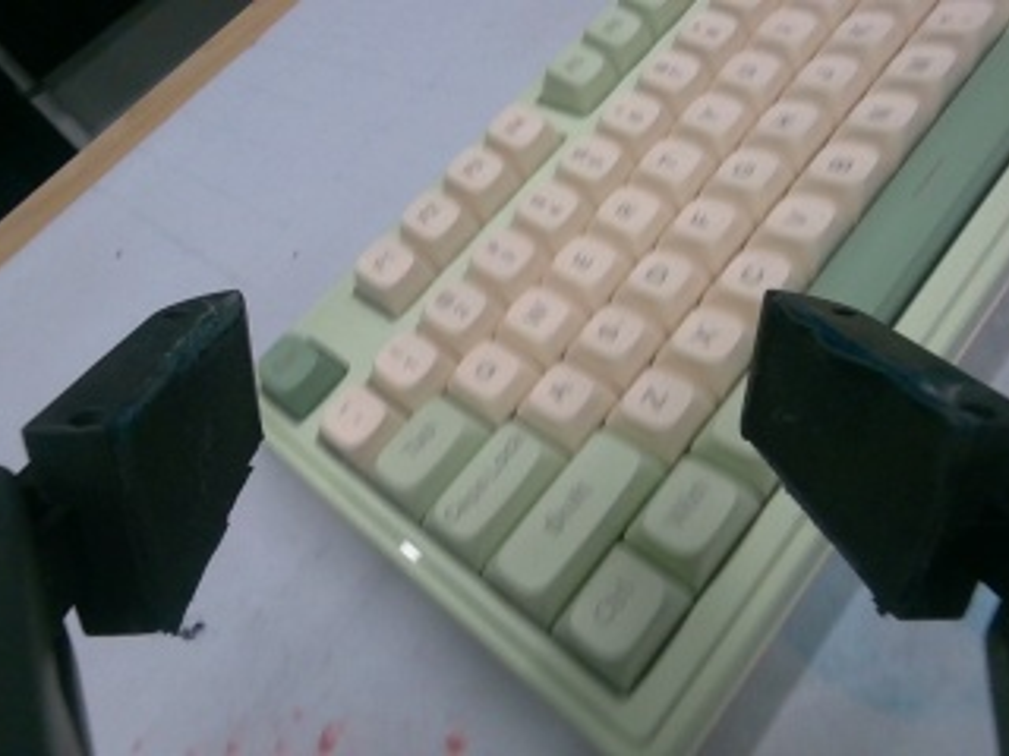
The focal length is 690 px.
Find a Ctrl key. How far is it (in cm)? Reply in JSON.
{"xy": [625, 609], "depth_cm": 12.6}
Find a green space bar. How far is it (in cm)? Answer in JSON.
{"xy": [881, 263], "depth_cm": 14.7}
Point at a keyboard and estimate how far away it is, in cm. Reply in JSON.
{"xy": [830, 149], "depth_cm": 16.6}
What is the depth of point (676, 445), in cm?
14.2
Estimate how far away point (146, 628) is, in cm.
7.5
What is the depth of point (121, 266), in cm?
30.8
